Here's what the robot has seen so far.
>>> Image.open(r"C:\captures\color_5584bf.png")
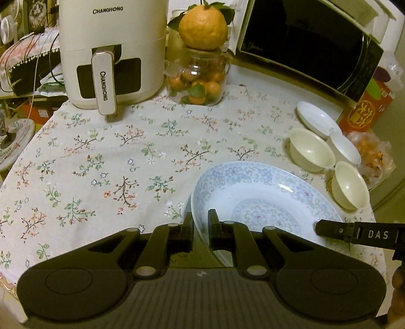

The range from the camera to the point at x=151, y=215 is 23 centimetres.
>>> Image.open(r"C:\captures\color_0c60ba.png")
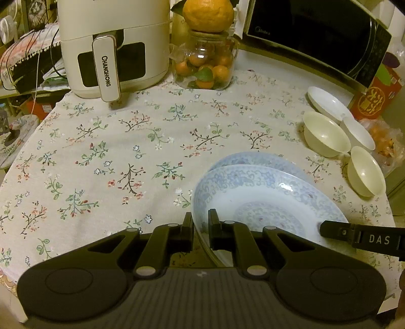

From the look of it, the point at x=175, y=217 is 21 centimetres from the camera.
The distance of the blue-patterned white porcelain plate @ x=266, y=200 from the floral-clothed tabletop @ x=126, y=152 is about 20 centimetres.
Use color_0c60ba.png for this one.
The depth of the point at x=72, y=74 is 28 centimetres.
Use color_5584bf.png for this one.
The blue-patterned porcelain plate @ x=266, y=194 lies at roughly 21 centimetres from the camera.
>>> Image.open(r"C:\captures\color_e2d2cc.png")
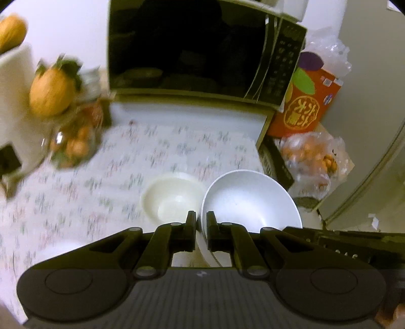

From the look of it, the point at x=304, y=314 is 3 centimetres from the camera.
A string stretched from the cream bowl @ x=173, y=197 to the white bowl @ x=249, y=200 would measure 20 centimetres.
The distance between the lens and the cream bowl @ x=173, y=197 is 36 centimetres.
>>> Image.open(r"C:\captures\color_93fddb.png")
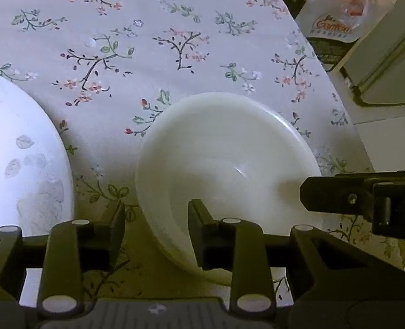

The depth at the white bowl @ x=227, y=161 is 21 centimetres.
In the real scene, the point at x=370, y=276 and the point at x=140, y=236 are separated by 16 centimetres, point to point.
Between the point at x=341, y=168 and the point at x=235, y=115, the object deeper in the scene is the point at x=341, y=168.
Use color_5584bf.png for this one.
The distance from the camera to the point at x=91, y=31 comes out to 21 centimetres.
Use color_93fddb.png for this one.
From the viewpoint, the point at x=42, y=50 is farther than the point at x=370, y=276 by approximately 17 centimetres.
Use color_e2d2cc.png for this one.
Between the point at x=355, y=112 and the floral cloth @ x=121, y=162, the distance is 81 centimetres.
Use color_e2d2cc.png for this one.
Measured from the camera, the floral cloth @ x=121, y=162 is 40 centimetres away.
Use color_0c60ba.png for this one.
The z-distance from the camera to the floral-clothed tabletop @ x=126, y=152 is 26 centimetres.
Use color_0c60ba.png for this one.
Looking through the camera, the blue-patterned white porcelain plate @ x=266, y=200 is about 20 centimetres away.
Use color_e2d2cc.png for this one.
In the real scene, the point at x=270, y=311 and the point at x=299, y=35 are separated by 51 centimetres, point to point.
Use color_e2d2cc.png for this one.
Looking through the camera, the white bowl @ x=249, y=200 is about 19 centimetres away.
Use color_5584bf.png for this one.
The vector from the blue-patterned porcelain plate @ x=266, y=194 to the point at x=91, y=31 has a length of 38 centimetres.
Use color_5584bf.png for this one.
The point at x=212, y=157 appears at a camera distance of 32 centimetres.
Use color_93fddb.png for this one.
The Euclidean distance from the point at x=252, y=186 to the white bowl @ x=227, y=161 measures 2 centimetres.
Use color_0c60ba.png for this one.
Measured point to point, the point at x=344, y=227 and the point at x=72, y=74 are 49 centimetres apart.
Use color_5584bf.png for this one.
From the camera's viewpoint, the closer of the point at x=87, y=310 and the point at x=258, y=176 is the point at x=87, y=310.
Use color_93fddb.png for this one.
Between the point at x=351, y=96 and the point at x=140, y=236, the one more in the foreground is the point at x=140, y=236.
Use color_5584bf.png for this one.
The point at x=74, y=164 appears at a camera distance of 25 centimetres.
